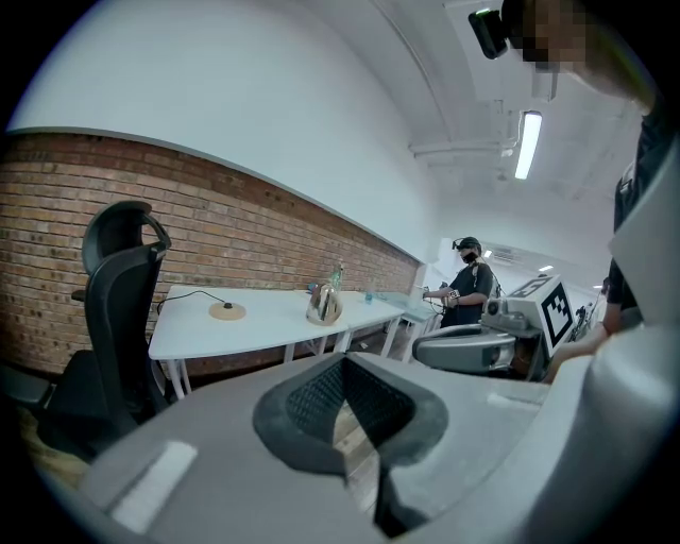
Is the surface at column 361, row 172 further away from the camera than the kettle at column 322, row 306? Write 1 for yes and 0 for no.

1

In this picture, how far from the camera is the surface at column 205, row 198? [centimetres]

Roughly 66.5 cm.

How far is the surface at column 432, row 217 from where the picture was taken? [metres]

I'd estimate 3.093 m.

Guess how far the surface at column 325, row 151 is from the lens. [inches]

39.1 in from the camera.

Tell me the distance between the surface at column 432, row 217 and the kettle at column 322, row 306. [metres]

Around 3.356 m, point to point.

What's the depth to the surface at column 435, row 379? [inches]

Roughly 2.4 in from the viewpoint.

